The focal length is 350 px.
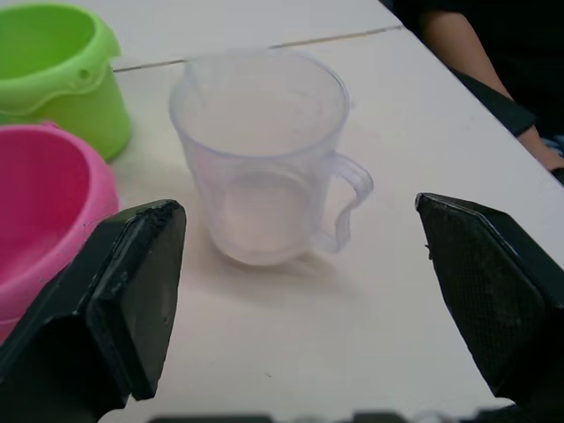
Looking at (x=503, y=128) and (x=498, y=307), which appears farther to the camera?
(x=503, y=128)

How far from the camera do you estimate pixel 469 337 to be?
7.5 centimetres

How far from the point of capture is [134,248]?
0.065 meters

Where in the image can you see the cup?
(260, 159)

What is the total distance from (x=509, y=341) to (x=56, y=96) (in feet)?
0.937

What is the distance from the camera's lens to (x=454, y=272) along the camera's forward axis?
80 millimetres

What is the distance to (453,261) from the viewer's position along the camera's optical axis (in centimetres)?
8.1

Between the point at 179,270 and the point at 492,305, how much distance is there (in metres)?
0.073

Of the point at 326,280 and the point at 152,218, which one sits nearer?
the point at 152,218

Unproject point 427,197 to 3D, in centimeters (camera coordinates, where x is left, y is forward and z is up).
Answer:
(-4.0, 9.5, 0.3)

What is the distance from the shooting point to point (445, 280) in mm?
84

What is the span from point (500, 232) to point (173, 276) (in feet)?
0.238

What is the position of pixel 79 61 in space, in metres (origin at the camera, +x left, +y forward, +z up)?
(0.141, 0.236, 0.102)

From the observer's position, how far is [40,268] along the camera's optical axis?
0.491 ft

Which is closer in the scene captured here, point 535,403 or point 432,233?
point 535,403

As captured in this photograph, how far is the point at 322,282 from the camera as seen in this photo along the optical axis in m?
0.229

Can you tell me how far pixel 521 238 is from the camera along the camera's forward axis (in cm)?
6.5

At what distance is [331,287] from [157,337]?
6.61 inches
